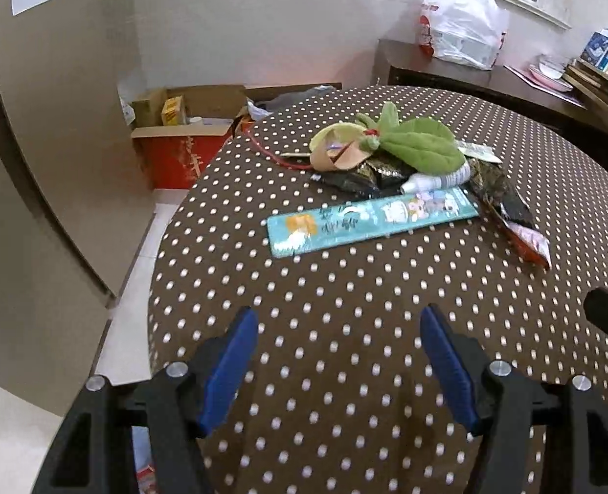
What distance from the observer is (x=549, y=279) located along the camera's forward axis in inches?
5.93

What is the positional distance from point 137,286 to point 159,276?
3.049 ft

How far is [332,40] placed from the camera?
34.93 inches

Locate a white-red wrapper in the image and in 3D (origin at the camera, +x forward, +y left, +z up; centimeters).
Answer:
(530,243), at (15.1, -14.2, 0.1)

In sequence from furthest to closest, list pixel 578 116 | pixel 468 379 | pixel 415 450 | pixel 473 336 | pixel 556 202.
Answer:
pixel 578 116 > pixel 556 202 > pixel 473 336 > pixel 415 450 > pixel 468 379

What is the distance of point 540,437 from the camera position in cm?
9.0

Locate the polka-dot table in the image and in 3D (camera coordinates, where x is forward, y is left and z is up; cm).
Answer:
[337,370], at (12.5, -1.4, -5.5)

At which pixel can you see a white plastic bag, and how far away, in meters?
(467, 28), 0.615 meters

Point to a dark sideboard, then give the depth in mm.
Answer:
[508,82], 659 mm

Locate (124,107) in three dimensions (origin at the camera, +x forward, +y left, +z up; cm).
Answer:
(93.9, 71.9, 52.7)

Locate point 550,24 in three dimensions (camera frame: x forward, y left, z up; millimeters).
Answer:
(610, -916, 858)

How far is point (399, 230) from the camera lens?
17.5 cm

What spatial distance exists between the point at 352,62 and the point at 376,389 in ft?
3.635

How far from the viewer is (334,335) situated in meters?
0.136

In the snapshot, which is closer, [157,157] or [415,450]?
[415,450]

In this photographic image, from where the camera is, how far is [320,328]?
13.8cm

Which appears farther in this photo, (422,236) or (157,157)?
(157,157)

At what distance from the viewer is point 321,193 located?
0.201 meters

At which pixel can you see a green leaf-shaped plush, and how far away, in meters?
(416, 143), 0.188 meters

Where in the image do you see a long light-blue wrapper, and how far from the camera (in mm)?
[371,221], 178 mm

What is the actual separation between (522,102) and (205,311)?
2.878ft

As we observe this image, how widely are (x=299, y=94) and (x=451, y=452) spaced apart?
0.996 m

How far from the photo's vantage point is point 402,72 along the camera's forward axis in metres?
0.608
